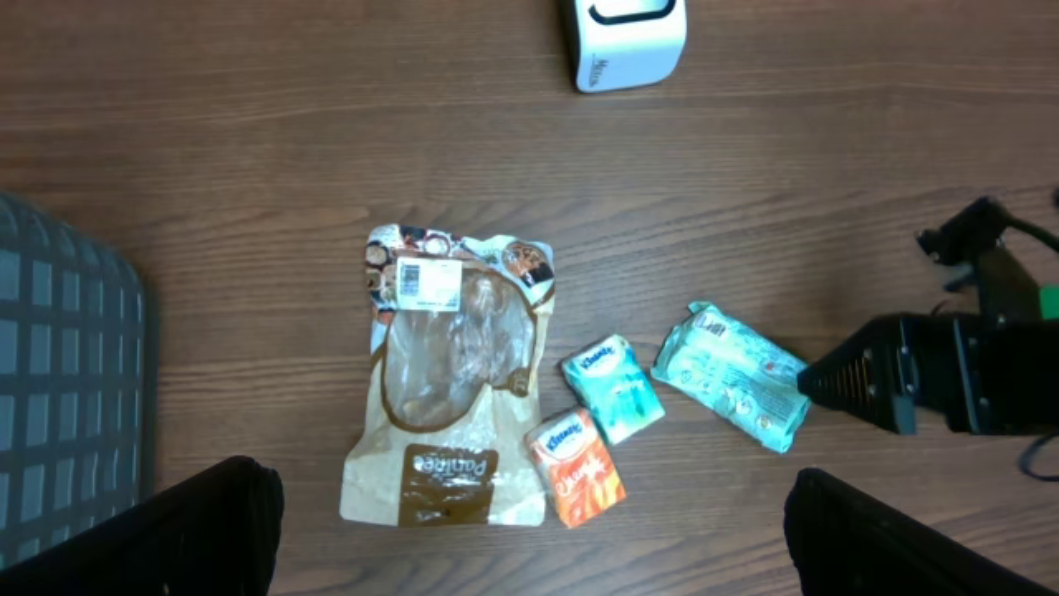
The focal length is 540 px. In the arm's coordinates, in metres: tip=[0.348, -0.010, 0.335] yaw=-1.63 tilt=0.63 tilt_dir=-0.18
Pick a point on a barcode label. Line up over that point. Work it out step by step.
Barcode label: at (427, 275)
Spot straight below the gripper: (491, 412)
Error right in the image ≈ -0.051 m
Error up in the image ≈ 0.102 m
Image right, in the arm's axes = (cos(yaw), sin(yaw)) = (cos(-1.63), sin(-1.63)) = (-0.059, -0.998)
Image up, in the arm's axes = (-sin(yaw), cos(yaw)) = (0.998, -0.059)
Move = error right * image right + error up * image up = -0.051 * (-0.059, -0.998) + 0.102 * (0.998, -0.059) = (0.105, 0.045) m
New position = tip + move = (0.348, -0.010) + (0.105, 0.045) = (0.453, 0.035) m
Distance to move = sqrt(0.105^2 + 0.045^2) = 0.114 m
Lined up to begin with (within 0.02 m)? 0.114 >= 0.02, so no
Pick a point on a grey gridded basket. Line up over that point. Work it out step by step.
Grey gridded basket: at (75, 398)
Spot straight below the gripper: (491, 412)
Error right in the image ≈ -0.239 m
Error up in the image ≈ 0.009 m
Image right, in the arm's axes = (cos(yaw), sin(yaw)) = (cos(-1.63), sin(-1.63)) = (-0.059, -0.998)
Image up, in the arm's axes = (-sin(yaw), cos(yaw)) = (0.998, -0.059)
Move = error right * image right + error up * image up = -0.239 * (-0.059, -0.998) + 0.009 * (0.998, -0.059) = (0.023, 0.238) m
New position = tip + move = (0.348, -0.010) + (0.023, 0.238) = (0.371, 0.228) m
Distance to move = sqrt(0.023^2 + 0.238^2) = 0.239 m
Lined up to begin with (within 0.02 m)? 0.239 >= 0.02, so no
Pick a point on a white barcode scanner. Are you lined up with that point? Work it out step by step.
White barcode scanner: at (626, 33)
Spot straight below the gripper: (491, 412)
Error right in the image ≈ 0.097 m
Error up in the image ≈ 0.293 m
Image right, in the arm's axes = (cos(yaw), sin(yaw)) = (cos(-1.63), sin(-1.63)) = (-0.059, -0.998)
Image up, in the arm's axes = (-sin(yaw), cos(yaw)) = (0.998, -0.059)
Move = error right * image right + error up * image up = 0.097 * (-0.059, -0.998) + 0.293 * (0.998, -0.059) = (0.287, -0.114) m
New position = tip + move = (0.348, -0.010) + (0.287, -0.114) = (0.635, -0.124) m
Distance to move = sqrt(0.287^2 + (-0.114)^2) = 0.309 m
Lined up (within 0.02 m)? 0.309 >= 0.02, so no
